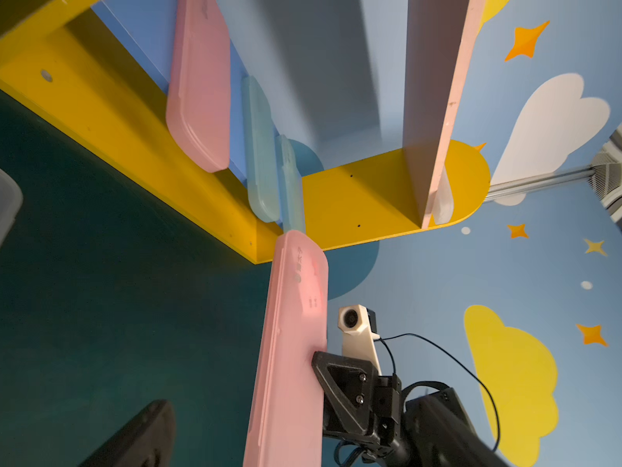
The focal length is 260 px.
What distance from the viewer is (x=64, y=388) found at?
8.87 inches

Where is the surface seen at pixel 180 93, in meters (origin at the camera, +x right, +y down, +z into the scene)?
(-0.113, -0.111, 0.227)

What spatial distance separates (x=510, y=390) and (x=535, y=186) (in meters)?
0.58

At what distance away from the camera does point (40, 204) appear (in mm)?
240

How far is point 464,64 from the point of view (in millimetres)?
265

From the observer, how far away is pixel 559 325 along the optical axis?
0.70 meters

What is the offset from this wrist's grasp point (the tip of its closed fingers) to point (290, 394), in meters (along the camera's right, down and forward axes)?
(-0.012, 0.067, 0.115)

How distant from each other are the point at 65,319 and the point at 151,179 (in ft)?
0.65

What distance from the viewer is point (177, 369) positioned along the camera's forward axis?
0.36 m

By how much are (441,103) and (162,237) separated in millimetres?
402

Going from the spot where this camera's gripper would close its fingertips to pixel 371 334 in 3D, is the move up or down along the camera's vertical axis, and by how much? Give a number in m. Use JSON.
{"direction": "down", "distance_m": 0.058}

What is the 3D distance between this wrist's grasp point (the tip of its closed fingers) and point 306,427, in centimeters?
15.0

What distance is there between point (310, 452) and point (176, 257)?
31.6 cm

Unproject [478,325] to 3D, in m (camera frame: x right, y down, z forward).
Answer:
(0.470, 0.245, 0.747)

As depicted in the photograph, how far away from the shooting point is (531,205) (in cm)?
86.0

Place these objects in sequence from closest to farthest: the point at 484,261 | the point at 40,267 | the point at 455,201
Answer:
the point at 40,267 → the point at 455,201 → the point at 484,261

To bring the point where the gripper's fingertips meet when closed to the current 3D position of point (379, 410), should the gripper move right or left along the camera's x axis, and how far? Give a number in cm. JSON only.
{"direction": "right", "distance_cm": 7.0}

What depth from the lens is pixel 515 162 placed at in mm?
818

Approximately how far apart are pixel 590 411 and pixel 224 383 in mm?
826

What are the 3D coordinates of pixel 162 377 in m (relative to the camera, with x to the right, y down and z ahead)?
(-0.202, 0.182, 0.330)

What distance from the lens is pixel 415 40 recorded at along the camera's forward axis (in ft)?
1.26

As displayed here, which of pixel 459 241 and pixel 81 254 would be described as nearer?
pixel 81 254

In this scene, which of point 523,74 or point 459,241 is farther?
point 459,241

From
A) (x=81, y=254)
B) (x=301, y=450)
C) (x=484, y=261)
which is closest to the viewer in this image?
(x=301, y=450)

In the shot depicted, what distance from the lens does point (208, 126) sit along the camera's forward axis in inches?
10.24

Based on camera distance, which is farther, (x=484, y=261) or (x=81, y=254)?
(x=484, y=261)

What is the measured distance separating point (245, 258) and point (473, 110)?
25.03 inches
